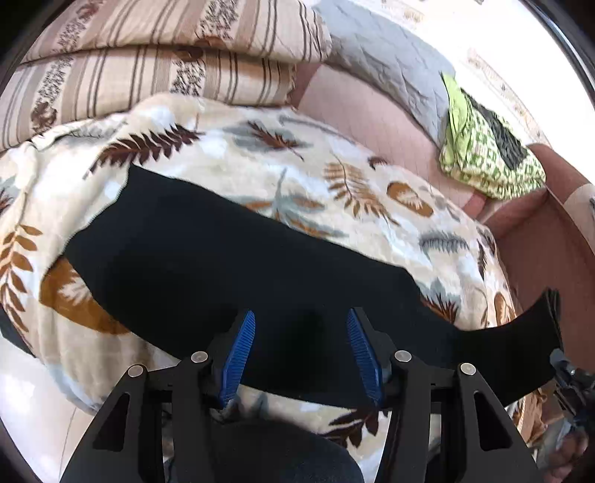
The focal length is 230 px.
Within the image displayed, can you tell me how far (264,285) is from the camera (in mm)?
166

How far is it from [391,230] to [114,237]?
0.35 metres

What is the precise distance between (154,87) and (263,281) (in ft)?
1.22

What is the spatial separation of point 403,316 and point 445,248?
28.6cm

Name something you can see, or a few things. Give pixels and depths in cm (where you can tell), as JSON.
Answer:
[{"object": "brown armrest", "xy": [550, 253]}, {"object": "cream leaf-print blanket", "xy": [260, 167], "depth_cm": 27.9}, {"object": "green patterned cloth", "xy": [487, 156]}, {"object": "grey quilt", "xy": [379, 67], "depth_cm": 44.9}]

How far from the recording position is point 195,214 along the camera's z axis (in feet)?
0.56

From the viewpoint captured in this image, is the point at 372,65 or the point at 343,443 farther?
the point at 372,65

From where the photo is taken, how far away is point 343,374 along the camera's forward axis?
0.518ft

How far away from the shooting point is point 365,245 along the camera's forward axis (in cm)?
28.2

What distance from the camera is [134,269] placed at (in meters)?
0.13

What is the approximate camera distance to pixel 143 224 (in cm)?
14.8

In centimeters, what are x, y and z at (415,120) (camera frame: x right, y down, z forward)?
(33.9, -39.4, 53.0)

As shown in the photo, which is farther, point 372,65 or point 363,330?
point 372,65

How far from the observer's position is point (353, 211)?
0.32 meters

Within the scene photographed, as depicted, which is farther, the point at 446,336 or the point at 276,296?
the point at 446,336

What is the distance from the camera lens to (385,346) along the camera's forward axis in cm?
8.5

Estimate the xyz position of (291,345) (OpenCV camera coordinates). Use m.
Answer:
(-0.006, 0.065, 0.154)

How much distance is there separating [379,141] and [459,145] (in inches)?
9.63
